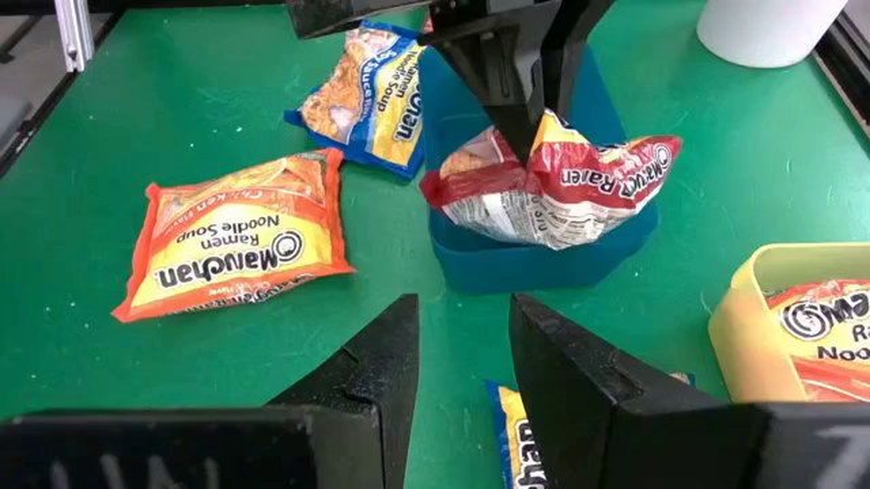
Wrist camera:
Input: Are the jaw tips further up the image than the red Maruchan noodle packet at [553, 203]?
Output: no
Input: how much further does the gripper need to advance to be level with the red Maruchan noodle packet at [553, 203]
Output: about 91 millimetres
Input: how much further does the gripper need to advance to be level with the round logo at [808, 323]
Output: about 102 millimetres
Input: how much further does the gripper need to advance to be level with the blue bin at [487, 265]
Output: about 141 millimetres
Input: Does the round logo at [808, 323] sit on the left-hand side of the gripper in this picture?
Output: no
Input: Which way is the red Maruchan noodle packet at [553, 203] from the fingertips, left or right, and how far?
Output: right 42 millimetres
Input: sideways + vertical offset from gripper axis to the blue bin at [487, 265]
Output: right 21 millimetres / down 47 millimetres
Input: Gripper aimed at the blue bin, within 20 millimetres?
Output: no
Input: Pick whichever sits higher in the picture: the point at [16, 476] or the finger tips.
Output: the finger tips
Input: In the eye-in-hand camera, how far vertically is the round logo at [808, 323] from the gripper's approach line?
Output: down 63 millimetres
